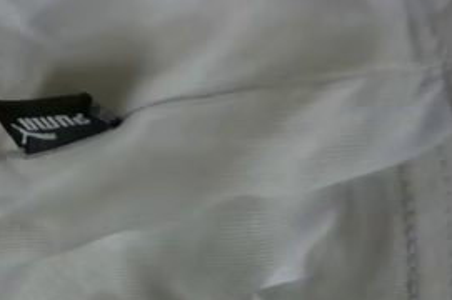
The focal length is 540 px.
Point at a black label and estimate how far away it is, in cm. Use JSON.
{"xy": [49, 122], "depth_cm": 10.0}
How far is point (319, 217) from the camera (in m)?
0.109
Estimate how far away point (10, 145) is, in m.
0.108
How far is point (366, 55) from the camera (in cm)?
9.2
